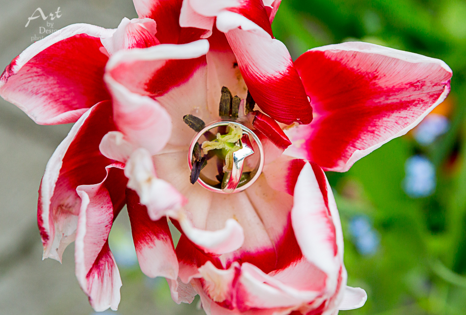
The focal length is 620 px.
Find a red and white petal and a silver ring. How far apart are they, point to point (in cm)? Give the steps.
Red and white petal: pixel (363, 99), depth ~ 15.5 cm
Silver ring: pixel (238, 157), depth ~ 15.4 cm
Difference in the image plane ~ 3.5 cm
Depth difference = 15.5 - 15.4 = 0.1 cm
Straight-line distance = sqrt(difference in the image plane**2 + depth difference**2) = sqrt(3.5**2 + 0.1**2) = 3.5 cm
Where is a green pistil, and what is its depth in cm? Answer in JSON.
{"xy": [225, 145], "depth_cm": 15.8}
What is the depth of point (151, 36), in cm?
14.2
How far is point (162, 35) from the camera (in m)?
0.147
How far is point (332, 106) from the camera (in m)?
0.160
